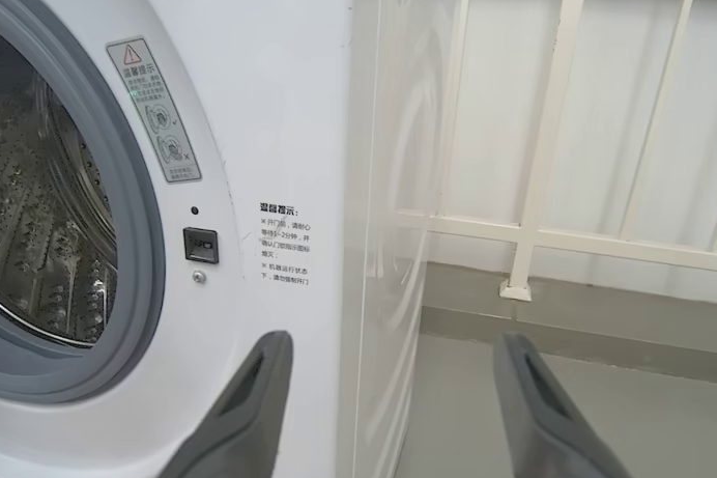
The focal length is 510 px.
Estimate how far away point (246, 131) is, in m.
0.265
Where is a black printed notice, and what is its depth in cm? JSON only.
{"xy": [131, 55], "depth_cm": 28.2}
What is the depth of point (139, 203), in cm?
31.5
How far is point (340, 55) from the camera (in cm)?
24.1
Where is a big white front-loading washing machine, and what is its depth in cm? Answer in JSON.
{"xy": [185, 34], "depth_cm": 25.3}
